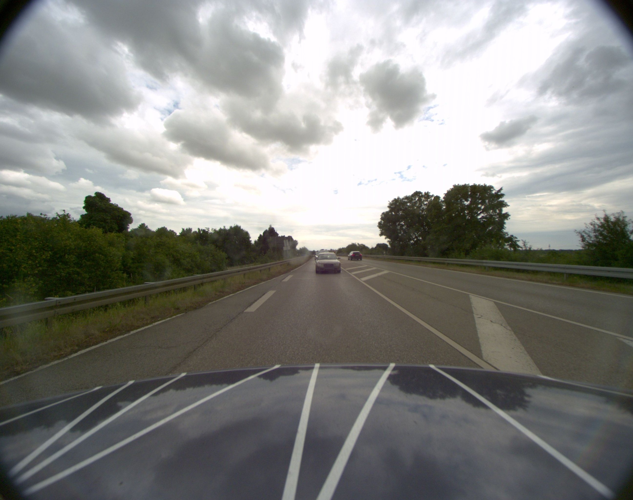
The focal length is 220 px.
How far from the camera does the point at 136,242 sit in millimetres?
17587

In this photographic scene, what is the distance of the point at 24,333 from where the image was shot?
3592 mm

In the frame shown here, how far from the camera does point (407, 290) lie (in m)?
8.82

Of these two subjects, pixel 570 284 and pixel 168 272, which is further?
pixel 168 272

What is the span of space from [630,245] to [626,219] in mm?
1042

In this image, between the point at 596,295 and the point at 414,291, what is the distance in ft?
17.9

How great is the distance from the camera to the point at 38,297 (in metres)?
10.6

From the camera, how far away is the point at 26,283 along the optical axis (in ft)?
31.0

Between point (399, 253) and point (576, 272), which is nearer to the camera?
point (576, 272)

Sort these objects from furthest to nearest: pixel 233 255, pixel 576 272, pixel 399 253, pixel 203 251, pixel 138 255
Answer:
pixel 233 255
pixel 399 253
pixel 203 251
pixel 138 255
pixel 576 272

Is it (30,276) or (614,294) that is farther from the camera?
(30,276)

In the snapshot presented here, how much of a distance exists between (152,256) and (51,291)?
8333 millimetres

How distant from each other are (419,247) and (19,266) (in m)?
34.1

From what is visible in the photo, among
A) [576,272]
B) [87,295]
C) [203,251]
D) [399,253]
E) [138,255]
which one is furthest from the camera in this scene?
[399,253]

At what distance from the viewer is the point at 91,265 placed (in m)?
12.3

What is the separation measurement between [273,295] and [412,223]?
2577cm

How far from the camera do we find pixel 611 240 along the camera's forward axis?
8.82 metres

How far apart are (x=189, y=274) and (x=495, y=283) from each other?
22.8m

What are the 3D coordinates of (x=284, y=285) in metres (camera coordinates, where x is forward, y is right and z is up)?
(10.92, -1.65, -1.63)

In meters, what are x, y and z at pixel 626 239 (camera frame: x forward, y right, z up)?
(8.56, 11.90, 0.49)

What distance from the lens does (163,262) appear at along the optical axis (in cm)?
1849

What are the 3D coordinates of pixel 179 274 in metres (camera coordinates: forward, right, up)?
(19.11, -11.88, -1.86)

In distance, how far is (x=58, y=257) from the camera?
11.6 m
